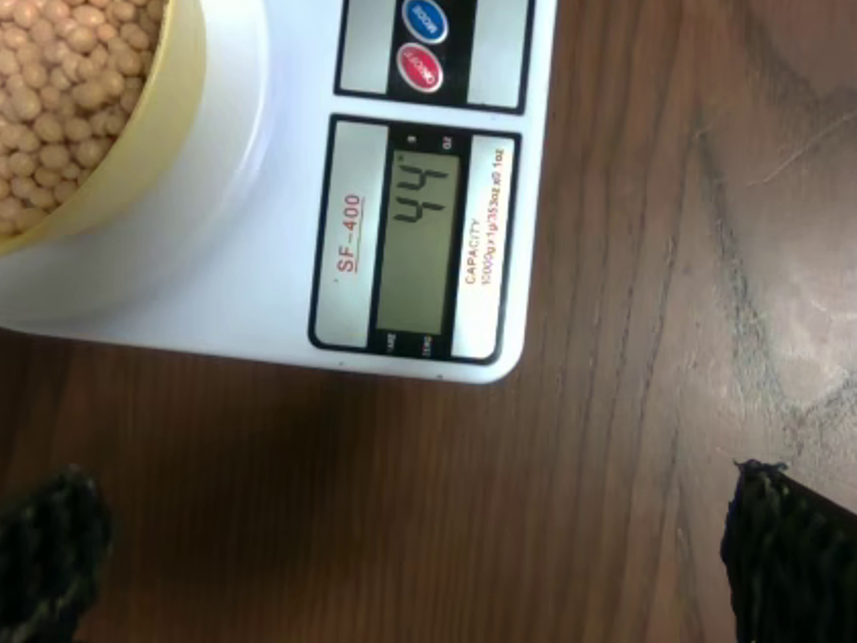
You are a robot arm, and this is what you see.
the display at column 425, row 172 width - 2.0 cm
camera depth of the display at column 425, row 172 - 19.6 cm
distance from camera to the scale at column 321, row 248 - 19.5 cm
